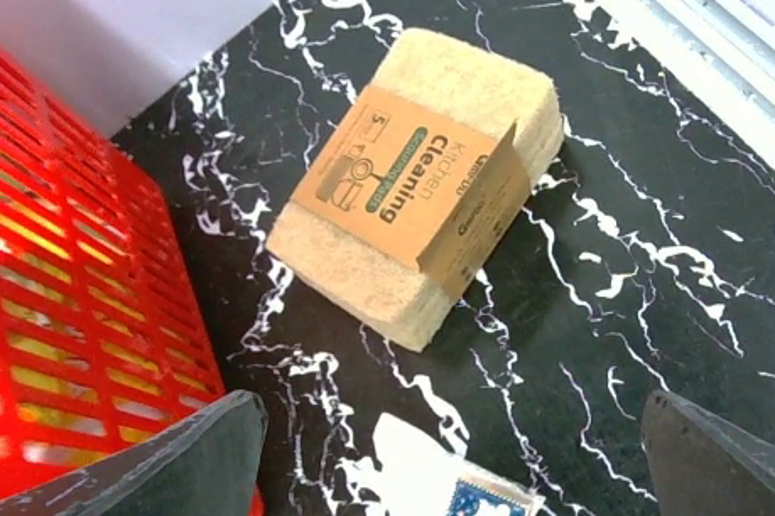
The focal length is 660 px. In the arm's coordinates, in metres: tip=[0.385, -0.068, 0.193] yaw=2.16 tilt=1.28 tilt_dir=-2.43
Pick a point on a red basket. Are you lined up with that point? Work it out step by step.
Red basket: at (63, 349)
Spot straight below the gripper: (599, 504)
Gap right in the picture: about -0.185 m
Gap up in the picture: about 0.054 m
Picture right, in the arm's axes = (cos(yaw), sin(yaw)) = (cos(2.16), sin(2.16)) = (-0.556, 0.831)
Picture up, in the arm's axes = (-sin(yaw), cos(yaw)) = (-0.831, -0.556)
Move = gap right * picture right + gap up * picture up = -0.185 * (-0.556, 0.831) + 0.054 * (-0.831, -0.556) = (0.058, -0.184) m
New position = tip + move = (0.385, -0.068) + (0.058, -0.184) = (0.443, -0.252) m
Length of the move = sqrt(0.058^2 + (-0.184)^2) = 0.193 m
Lined up (within 0.02 m)? 0.193 >= 0.02, so no
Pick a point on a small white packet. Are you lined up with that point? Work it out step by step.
Small white packet: at (453, 506)
Spot straight below the gripper: (599, 504)
Gap right in the picture: about -0.069 m
Gap up in the picture: about 0.001 m
Picture right, in the arm's axes = (cos(yaw), sin(yaw)) = (cos(2.16), sin(2.16)) = (-0.556, 0.831)
Picture up, in the arm's axes = (-sin(yaw), cos(yaw)) = (-0.831, -0.556)
Move = gap right * picture right + gap up * picture up = -0.069 * (-0.556, 0.831) + 0.001 * (-0.831, -0.556) = (0.038, -0.058) m
New position = tip + move = (0.385, -0.068) + (0.038, -0.058) = (0.423, -0.126) m
Length of the move = sqrt(0.038^2 + (-0.058)^2) = 0.069 m
Lined up (within 0.02 m)? 0.069 >= 0.02, so no
